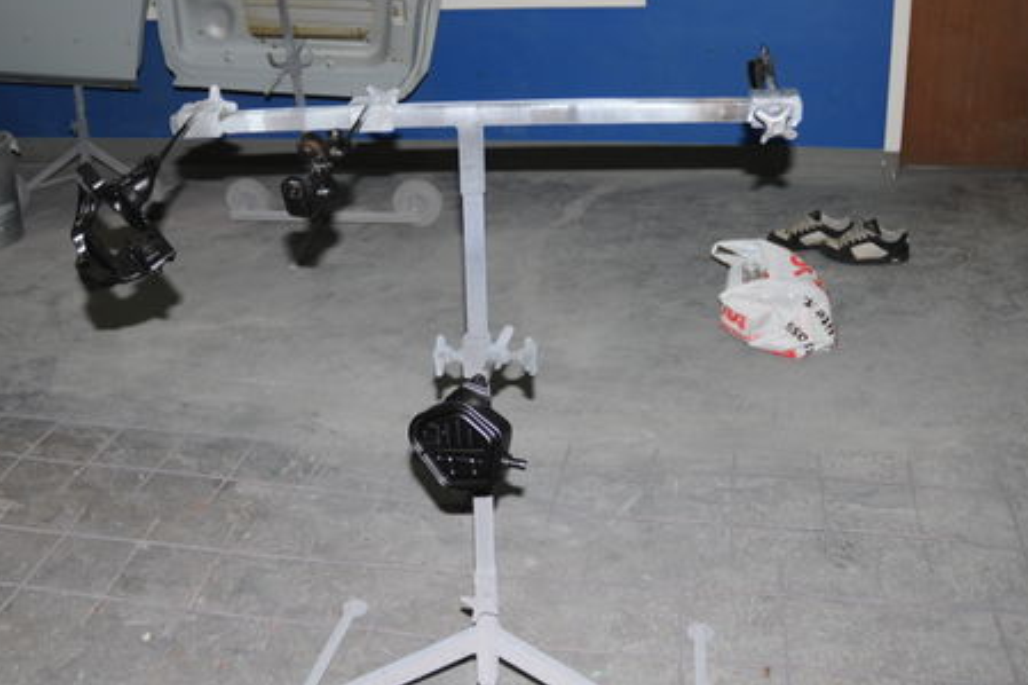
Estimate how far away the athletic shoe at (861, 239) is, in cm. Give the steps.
Edges: (825, 244), (910, 244)
Physical size parallel to the image plane ≈ 28.5 cm
Apparent size = 910 − 825 = 85 px
Focal length ≈ 1100 px
Distance from the camera = focal length × physical size / apparent size = 1100 × 28.5 / 85 = 368.8 cm
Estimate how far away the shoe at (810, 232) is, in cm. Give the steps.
Edges: (767, 233), (852, 226)
Physical size parallel to the image plane ≈ 29.5 cm
Apparent size = √((852 − 767)² + (233 − 226)²) = 85 px
Distance from the camera = focal length × physical size / apparent size = 1100 × 29.5 / 85 = 381.8 cm
